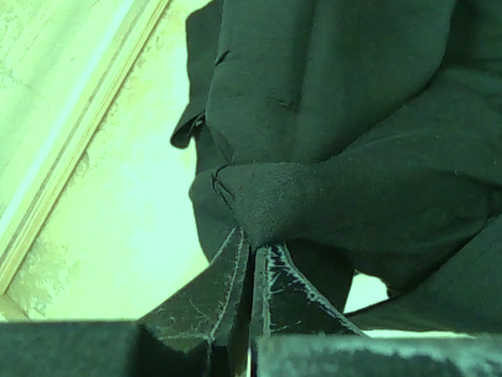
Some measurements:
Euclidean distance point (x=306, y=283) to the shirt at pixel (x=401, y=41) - 7.8 in
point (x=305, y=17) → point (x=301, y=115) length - 1.9 in
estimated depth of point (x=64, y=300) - 19.7 in
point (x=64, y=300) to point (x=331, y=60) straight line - 15.6 in
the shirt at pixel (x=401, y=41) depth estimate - 10.0 in
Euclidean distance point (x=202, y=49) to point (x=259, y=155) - 10.6 in
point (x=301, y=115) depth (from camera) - 8.3 in
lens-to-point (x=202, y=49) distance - 17.1 in
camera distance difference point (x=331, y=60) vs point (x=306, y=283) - 4.9 in
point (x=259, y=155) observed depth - 7.7 in
